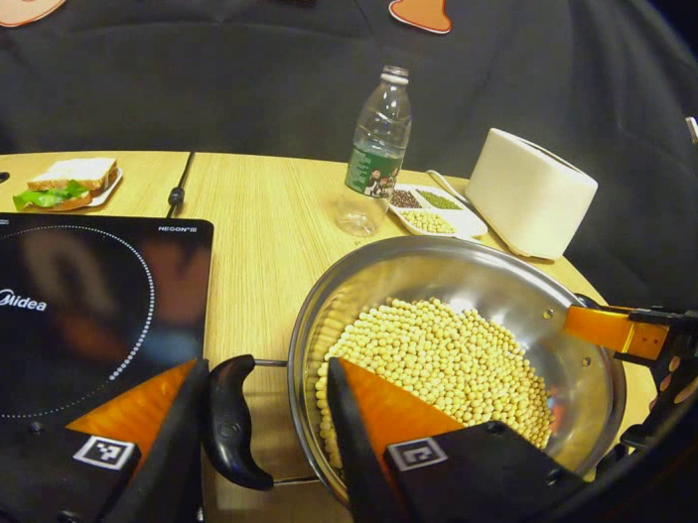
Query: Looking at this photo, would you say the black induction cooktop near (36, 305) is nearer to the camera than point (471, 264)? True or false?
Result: True
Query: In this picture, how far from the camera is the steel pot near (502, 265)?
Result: Roughly 28.6 cm
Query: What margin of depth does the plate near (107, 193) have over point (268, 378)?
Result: Roughly 11.1 cm
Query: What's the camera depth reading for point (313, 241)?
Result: Roughly 36.1 cm
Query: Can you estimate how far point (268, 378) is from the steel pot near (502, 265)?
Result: Roughly 23.6 cm
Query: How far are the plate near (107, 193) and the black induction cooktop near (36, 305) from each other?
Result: Roughly 26.0 cm
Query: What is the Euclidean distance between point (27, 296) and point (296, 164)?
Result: Roughly 51.0 cm
